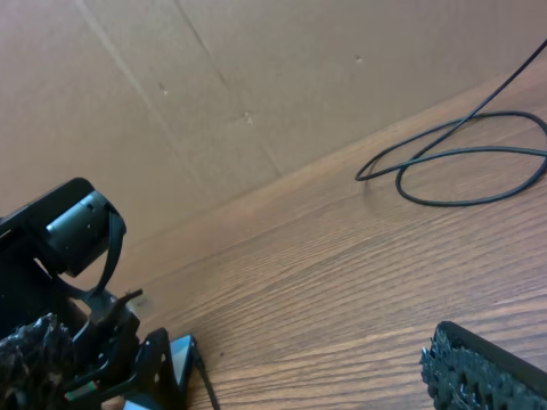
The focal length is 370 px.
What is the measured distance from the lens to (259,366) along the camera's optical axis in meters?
0.333

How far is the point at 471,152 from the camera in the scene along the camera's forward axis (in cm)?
42.3

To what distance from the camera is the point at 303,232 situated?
0.469m

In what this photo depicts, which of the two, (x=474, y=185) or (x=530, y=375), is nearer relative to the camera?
(x=530, y=375)

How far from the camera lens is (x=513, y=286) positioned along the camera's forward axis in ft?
0.891

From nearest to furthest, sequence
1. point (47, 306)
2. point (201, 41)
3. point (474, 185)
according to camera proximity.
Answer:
point (47, 306), point (474, 185), point (201, 41)

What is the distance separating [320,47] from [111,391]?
0.499 meters

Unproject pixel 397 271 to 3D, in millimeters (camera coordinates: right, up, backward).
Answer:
(111, -60, -340)

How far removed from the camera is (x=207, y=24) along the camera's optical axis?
546 millimetres

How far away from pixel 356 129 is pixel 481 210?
288mm

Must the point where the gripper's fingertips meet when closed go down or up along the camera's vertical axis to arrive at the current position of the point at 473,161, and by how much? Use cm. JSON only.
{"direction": "up", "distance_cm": 8.2}

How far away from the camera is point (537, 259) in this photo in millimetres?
279

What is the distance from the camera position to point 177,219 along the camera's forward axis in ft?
2.388

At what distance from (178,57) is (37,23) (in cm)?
24.2

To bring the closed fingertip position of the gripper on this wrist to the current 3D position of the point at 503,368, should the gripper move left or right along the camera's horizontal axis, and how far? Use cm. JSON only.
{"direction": "right", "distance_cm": 4.8}

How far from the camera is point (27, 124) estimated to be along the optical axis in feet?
2.182

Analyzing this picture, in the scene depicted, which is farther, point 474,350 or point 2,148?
point 2,148

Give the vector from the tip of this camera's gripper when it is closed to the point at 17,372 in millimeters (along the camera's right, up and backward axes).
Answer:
(-46, 0, 24)

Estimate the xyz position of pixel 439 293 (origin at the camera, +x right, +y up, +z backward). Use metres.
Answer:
(0.130, -0.070, -0.298)

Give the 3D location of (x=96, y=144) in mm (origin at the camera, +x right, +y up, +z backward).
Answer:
(-331, 114, -668)

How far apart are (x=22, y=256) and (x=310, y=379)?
0.246m

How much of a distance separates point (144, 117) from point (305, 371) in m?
0.505

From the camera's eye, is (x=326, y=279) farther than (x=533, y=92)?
No

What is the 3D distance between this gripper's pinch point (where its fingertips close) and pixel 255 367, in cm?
26.5

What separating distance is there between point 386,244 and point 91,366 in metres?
0.284

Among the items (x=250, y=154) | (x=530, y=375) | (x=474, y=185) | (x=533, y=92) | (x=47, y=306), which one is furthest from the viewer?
(x=250, y=154)

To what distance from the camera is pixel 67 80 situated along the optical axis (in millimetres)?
614
